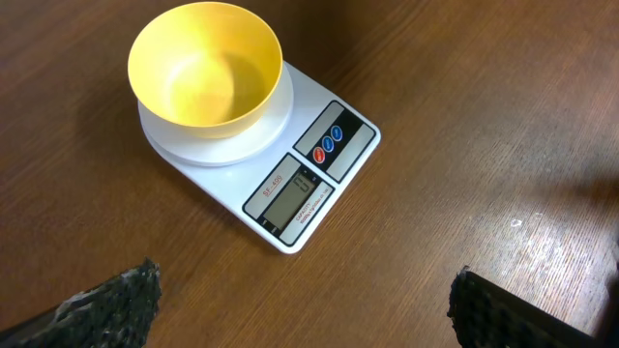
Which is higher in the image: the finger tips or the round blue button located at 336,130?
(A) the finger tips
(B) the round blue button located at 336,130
B
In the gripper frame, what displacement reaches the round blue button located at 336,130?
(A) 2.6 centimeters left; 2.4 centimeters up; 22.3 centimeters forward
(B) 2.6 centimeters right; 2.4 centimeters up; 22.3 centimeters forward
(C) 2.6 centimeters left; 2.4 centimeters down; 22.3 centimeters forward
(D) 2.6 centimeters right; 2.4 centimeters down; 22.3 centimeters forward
D
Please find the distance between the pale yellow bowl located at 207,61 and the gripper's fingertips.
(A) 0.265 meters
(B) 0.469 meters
A
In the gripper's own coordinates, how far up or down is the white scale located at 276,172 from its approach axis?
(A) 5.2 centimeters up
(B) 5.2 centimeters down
B
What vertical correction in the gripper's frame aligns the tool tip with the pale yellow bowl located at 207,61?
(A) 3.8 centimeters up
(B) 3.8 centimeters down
A
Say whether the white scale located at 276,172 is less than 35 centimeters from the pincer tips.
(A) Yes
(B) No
A
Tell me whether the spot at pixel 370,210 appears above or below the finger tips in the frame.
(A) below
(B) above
B
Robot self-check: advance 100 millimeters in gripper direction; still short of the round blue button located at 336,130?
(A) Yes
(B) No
A
